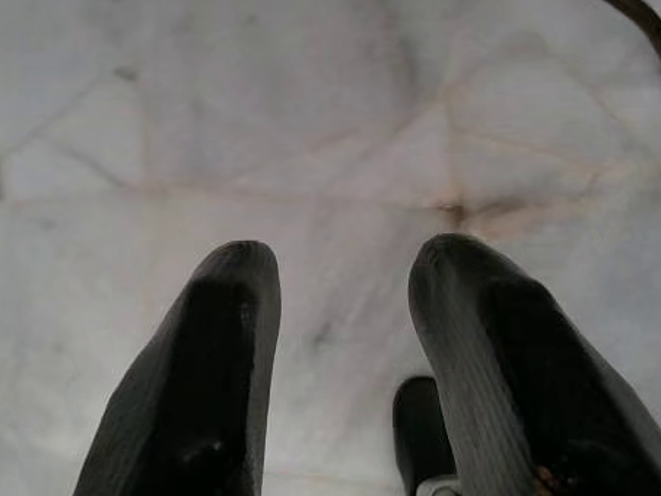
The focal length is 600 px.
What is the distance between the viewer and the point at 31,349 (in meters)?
0.716

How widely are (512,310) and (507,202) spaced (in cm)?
64.1

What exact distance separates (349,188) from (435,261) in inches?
24.06

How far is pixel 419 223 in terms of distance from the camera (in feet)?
2.255

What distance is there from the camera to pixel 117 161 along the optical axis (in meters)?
0.751

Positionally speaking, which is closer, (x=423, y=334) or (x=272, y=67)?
(x=423, y=334)

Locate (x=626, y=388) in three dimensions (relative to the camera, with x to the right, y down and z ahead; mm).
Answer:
(33, 16, 67)

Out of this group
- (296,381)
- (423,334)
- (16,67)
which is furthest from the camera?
(16,67)

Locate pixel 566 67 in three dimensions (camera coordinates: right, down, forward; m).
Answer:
(0.282, -0.215, 0.706)

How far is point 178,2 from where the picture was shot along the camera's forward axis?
0.787 metres

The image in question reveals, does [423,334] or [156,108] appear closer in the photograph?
[423,334]

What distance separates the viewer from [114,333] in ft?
2.313

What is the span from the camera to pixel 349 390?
665 millimetres

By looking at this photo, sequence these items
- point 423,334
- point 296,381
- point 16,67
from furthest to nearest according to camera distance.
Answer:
point 16,67 > point 296,381 > point 423,334

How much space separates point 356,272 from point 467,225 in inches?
5.42

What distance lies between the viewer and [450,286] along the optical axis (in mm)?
87

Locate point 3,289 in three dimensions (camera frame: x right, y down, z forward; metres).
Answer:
(-0.415, 0.054, 0.734)

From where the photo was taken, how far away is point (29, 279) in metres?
0.732

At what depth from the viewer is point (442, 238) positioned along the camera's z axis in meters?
0.101

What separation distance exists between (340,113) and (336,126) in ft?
0.062

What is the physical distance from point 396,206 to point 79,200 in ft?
1.323

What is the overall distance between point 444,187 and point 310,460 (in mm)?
342
